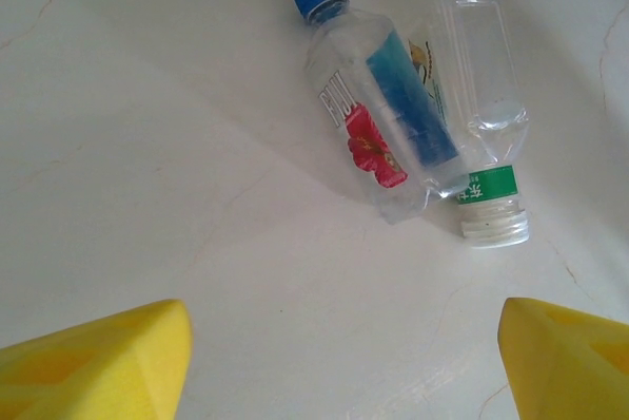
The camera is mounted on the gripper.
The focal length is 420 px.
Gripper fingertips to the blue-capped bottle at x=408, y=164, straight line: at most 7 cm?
no
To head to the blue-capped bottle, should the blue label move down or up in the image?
down
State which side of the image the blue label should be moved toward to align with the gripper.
left
